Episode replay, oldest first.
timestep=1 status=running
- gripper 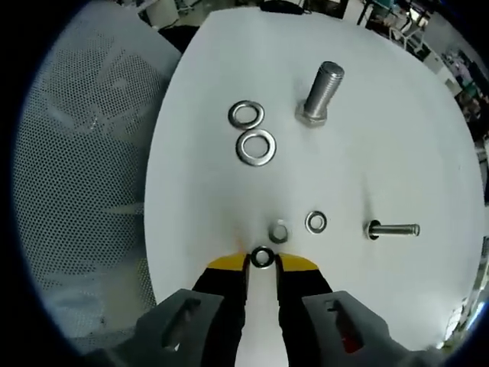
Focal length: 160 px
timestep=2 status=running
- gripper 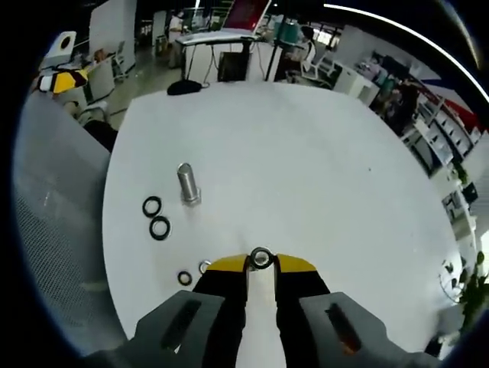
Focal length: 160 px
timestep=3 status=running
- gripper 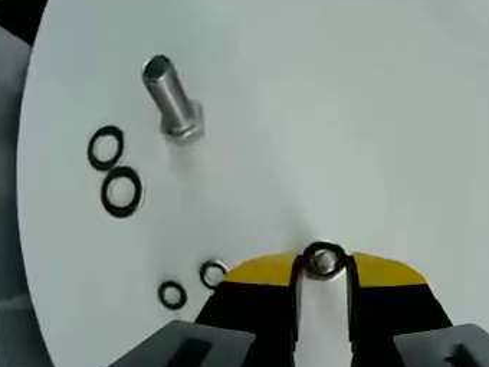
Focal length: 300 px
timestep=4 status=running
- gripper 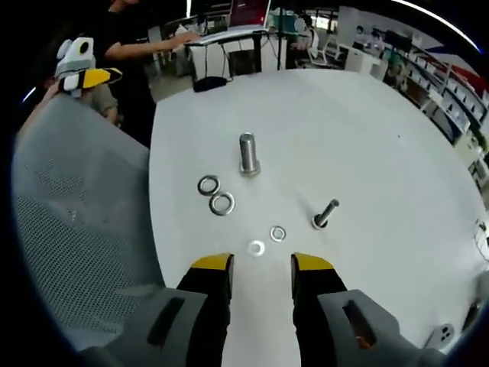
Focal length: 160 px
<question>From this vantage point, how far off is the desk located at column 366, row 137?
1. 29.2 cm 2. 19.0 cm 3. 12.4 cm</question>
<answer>1</answer>
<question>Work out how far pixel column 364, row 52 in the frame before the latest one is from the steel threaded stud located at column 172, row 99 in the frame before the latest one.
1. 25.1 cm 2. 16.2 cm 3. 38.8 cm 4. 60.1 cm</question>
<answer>2</answer>
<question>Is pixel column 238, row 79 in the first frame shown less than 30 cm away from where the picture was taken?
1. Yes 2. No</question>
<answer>1</answer>
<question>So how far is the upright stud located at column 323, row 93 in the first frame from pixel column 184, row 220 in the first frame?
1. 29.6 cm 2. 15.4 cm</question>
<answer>2</answer>
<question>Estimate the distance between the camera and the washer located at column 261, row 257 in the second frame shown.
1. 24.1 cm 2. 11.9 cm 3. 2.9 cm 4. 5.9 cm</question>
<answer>2</answer>
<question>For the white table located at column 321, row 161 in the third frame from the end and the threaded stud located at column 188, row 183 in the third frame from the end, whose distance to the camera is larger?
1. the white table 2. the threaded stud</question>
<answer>1</answer>
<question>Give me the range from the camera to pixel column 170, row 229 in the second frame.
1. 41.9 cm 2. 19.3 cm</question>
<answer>2</answer>
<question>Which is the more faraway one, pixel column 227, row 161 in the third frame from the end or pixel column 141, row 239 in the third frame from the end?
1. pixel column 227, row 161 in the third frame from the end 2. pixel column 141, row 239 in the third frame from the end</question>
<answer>1</answer>
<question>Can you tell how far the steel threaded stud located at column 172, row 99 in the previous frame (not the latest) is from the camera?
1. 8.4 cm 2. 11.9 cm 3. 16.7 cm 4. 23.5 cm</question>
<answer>3</answer>
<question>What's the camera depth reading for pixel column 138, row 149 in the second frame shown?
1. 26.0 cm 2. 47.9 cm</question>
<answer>1</answer>
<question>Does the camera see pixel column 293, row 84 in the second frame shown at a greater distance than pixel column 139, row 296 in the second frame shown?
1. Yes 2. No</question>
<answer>1</answer>
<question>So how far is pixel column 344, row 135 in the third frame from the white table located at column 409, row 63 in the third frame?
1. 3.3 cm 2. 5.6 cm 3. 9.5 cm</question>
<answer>3</answer>
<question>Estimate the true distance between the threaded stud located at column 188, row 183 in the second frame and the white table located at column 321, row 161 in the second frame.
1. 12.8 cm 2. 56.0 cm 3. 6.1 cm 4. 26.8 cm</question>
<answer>4</answer>
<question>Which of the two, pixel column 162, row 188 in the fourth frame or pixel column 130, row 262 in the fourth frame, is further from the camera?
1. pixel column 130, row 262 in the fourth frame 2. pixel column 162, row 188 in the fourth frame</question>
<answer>2</answer>
